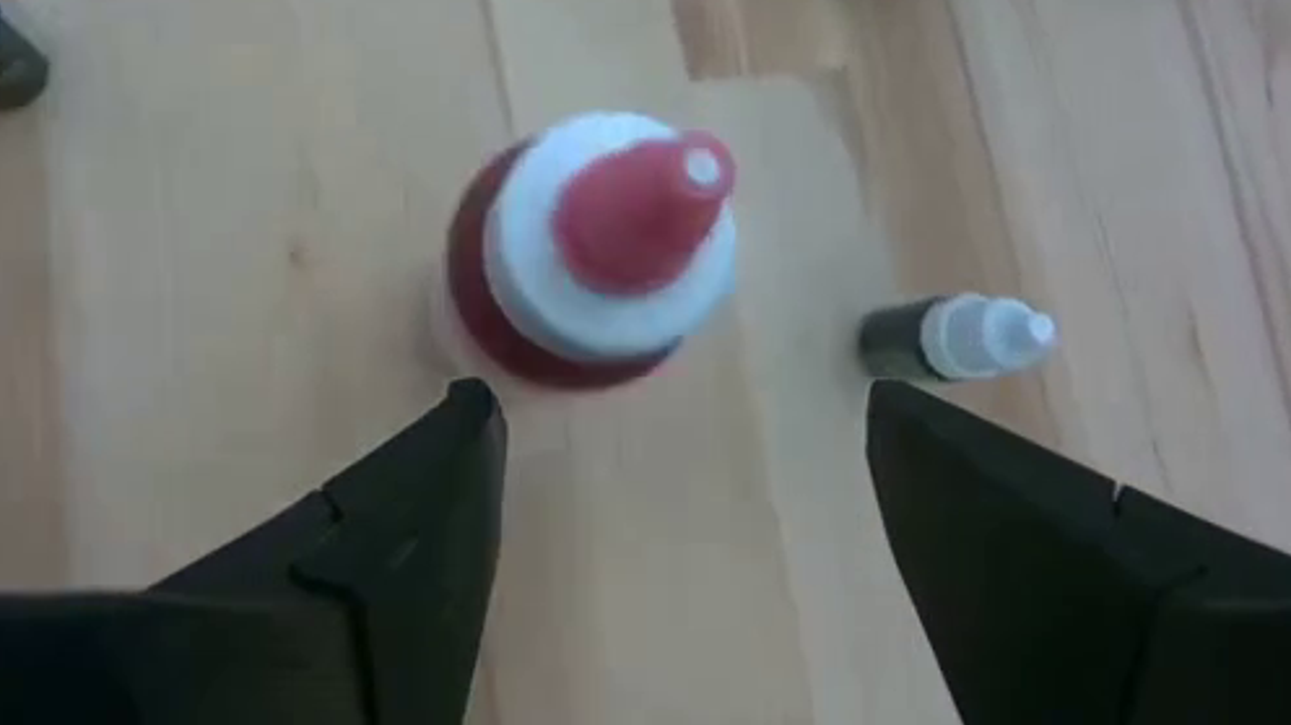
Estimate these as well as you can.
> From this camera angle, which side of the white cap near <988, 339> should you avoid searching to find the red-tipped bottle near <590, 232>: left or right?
Right.
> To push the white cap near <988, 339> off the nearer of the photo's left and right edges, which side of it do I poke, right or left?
Left.
